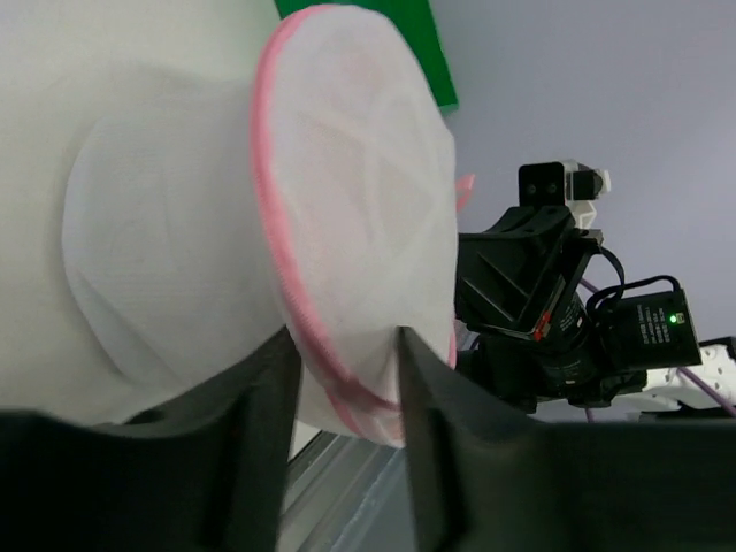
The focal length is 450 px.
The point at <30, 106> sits 0.214 meters from the camera.
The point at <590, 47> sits 0.640 meters from the camera.
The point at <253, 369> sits 0.101 meters from the camera.
